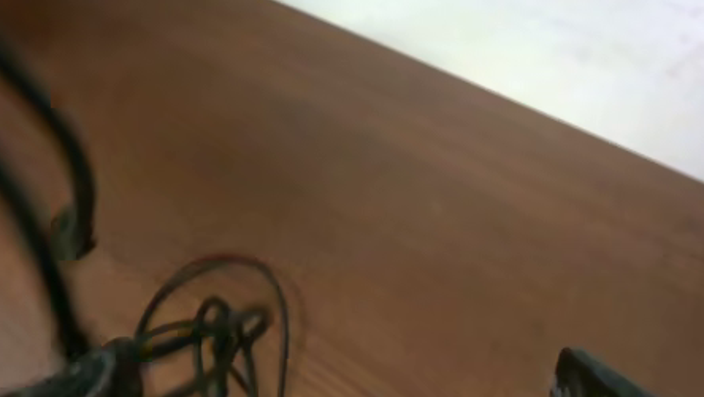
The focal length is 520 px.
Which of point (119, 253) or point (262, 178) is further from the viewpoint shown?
point (262, 178)

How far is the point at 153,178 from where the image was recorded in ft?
1.840

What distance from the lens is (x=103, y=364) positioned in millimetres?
81

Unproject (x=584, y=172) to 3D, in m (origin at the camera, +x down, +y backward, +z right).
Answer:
(-0.030, -0.585, 0.265)

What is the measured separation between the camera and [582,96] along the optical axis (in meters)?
0.587

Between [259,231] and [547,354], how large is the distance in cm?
29.9

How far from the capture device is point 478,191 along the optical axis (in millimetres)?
566

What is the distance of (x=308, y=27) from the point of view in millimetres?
713

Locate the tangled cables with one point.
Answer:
(221, 332)

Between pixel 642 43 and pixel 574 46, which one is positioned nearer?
pixel 642 43

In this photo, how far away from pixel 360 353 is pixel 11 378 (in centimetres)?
29.9

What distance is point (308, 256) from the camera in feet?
1.687

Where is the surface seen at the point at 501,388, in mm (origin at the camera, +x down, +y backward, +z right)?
(164, -449, 130)

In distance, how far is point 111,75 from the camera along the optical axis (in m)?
0.649

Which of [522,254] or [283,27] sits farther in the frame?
[283,27]

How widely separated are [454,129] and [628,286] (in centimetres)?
25.1

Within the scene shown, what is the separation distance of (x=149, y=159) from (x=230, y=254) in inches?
6.25

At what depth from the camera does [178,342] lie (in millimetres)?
461
